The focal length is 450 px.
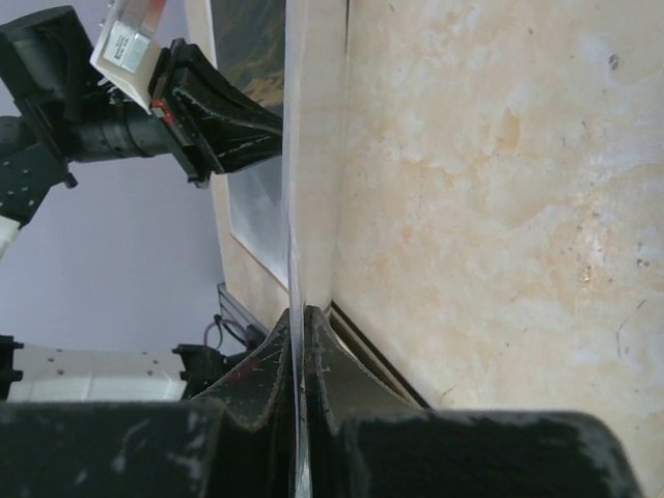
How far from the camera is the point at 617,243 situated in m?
0.198

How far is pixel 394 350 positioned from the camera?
375 millimetres

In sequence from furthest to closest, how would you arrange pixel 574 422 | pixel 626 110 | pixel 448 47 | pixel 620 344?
pixel 448 47 → pixel 620 344 → pixel 626 110 → pixel 574 422

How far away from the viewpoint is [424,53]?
0.279 m

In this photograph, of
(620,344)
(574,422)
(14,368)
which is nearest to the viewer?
(574,422)

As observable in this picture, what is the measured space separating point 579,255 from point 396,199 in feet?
0.470

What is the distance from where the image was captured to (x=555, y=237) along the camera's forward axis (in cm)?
22.4

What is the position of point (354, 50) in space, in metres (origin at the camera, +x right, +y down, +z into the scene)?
(0.017, -0.152, 0.344)

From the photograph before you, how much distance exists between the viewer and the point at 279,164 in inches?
19.91

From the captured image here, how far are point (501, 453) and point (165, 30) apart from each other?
2.963ft

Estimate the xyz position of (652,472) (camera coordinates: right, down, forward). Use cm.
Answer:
(14.3, 10.0, 20.3)

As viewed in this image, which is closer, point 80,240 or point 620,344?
point 620,344

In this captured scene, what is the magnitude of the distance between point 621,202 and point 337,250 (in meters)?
0.269

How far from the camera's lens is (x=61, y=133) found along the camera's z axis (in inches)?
14.36

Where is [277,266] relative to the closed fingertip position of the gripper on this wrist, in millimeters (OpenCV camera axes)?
(-62, 1, 433)

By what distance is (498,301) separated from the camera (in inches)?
10.39

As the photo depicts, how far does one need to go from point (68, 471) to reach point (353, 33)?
1.186 feet

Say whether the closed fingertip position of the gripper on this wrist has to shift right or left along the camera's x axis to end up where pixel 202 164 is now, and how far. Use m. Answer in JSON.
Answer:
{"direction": "left", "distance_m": 0.102}

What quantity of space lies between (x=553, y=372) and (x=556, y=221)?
81mm

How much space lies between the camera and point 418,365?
348mm

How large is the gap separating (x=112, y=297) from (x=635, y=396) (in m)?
0.848

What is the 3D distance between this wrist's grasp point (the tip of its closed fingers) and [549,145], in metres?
0.150

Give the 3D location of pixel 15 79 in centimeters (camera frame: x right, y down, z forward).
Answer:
(-24.1, -12.9, 32.9)

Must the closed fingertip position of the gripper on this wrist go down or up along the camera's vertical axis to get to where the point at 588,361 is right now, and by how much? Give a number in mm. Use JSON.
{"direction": "down", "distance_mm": 33}

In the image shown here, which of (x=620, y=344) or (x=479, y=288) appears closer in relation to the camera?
(x=620, y=344)

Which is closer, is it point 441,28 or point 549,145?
point 549,145

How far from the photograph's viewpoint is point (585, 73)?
7.70 inches
